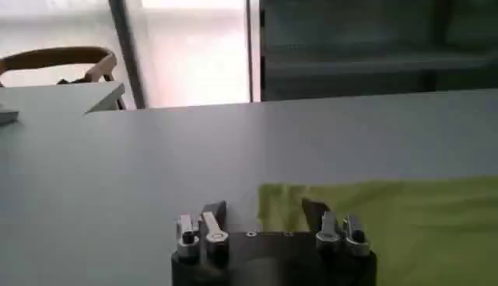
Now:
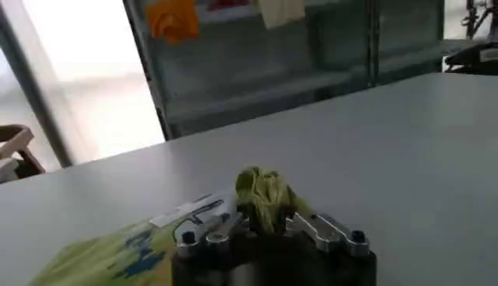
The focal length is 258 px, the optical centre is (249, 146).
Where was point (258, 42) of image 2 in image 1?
[373, 0]
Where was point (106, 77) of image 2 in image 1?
[193, 13]
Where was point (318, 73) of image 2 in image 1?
[441, 51]
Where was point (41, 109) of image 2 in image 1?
[125, 37]
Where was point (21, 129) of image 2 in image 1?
[107, 53]
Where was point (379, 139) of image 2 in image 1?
out of view
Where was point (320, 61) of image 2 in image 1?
[441, 36]
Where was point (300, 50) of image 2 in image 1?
[420, 18]
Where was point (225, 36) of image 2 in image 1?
out of view
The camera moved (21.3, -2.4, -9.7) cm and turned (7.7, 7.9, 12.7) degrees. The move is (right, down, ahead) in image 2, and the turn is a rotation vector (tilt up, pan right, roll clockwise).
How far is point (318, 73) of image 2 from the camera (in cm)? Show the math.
Same point in image 1: (441, 51)
Lens distortion: small
Corrected for the turn = (441, 51) rotated by (-7.7, -7.9, -12.7) degrees = (366, 63)
Shift in x = 366 − 318 = 48 px
Pixels from centre = 366 − 249 = 117 px
Depth = (focal length × move right − pixels from centre × move ahead) / shift = (258 × 21.3 − 117 × (-9.7)) / 48 = (5495.4 − (-1134.9)) / 48 = 6630.3 / 48 = 138.1 cm
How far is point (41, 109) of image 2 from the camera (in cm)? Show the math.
Same point in image 1: (125, 37)
Lens distortion: small
Corrected for the turn = (125, 37) rotated by (-7.7, -7.9, -12.7) degrees = (66, 103)
Shift in x = 66 − 41 = 25 px
Pixels from centre = 66 − 249 = -183 px
Depth = (focal length × move right − pixels from centre × move ahead) / shift = (258 × 21.3 − (-183) × (-9.7)) / 25 = (5495.4 − 1775.1) / 25 = 3720.3 / 25 = 148.8 cm
